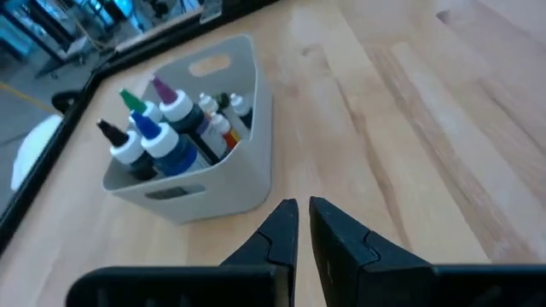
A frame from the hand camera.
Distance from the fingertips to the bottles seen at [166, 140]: 0.146 meters.
